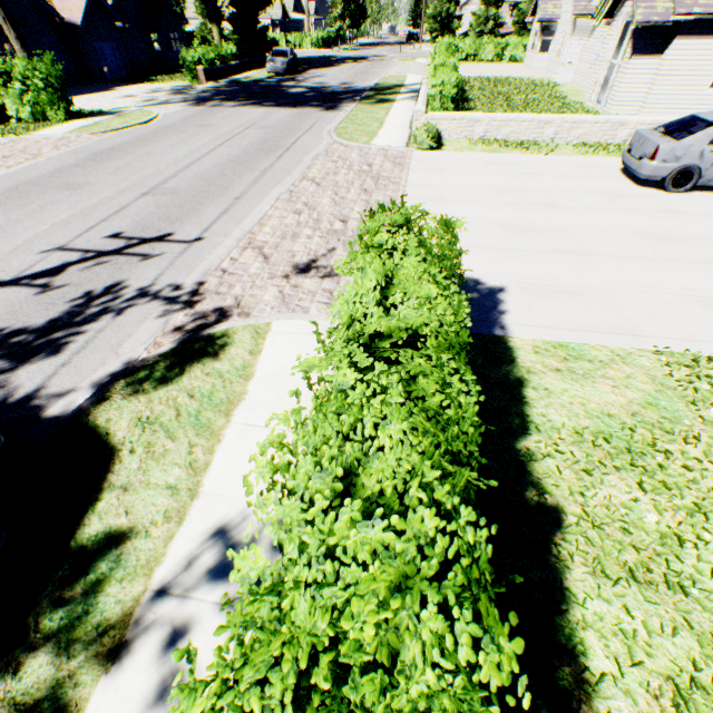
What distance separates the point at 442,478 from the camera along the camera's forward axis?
212 centimetres

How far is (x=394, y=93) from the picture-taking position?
2175cm

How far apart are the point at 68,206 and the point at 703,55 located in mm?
23966

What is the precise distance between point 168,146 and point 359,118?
8335 mm

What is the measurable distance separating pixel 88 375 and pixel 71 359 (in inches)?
20.8

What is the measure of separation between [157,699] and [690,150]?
1365 centimetres

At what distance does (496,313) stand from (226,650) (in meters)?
5.45

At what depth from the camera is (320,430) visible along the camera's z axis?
2137 millimetres

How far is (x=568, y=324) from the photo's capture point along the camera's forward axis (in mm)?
5484

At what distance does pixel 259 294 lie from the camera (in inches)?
240

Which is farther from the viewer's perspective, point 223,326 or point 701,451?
point 223,326

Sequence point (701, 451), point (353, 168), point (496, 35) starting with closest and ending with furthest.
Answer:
point (701, 451)
point (353, 168)
point (496, 35)

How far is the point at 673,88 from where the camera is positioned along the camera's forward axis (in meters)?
15.5

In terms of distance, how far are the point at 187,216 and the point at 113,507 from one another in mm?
7305

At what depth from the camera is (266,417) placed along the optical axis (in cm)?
416

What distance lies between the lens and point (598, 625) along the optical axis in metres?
2.75

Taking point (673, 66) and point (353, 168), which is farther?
point (673, 66)

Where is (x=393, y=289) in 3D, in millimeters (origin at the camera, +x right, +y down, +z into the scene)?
(336, -607, 3209)

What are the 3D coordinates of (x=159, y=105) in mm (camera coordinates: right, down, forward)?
(-10816, -13818, 19609)

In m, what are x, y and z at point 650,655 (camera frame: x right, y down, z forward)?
(2.19, 2.24, 2.66)

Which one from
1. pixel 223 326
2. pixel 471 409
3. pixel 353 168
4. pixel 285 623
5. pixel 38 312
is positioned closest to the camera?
pixel 285 623

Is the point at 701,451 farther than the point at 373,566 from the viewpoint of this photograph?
Yes

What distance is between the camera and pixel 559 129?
515 inches
